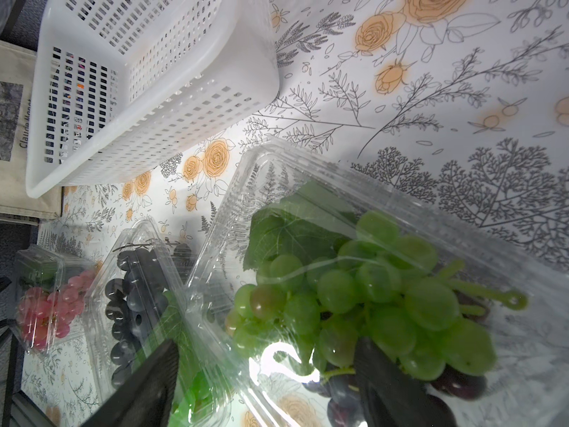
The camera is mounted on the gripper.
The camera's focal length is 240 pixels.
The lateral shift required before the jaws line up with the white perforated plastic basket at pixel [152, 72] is 0.167 m to the left.
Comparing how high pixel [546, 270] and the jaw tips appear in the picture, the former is higher.
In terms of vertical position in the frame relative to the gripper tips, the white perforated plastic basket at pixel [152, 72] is further up.
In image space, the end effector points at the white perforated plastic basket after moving up.
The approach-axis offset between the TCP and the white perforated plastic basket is 0.340 m.
